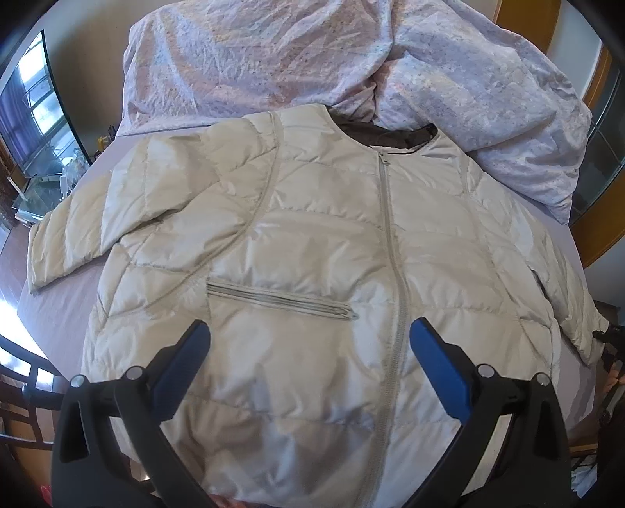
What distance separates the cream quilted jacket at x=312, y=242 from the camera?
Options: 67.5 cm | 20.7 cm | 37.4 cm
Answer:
20.7 cm
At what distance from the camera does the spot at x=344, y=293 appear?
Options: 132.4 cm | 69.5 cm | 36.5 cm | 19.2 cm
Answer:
19.2 cm
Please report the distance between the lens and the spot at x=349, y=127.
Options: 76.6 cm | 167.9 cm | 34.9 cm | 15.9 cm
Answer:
34.9 cm
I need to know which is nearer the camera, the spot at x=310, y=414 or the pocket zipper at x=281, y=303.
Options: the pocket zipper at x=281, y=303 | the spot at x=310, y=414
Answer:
the spot at x=310, y=414
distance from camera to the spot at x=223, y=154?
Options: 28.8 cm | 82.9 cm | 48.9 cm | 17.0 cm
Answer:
28.8 cm
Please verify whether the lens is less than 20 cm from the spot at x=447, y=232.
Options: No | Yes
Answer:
No
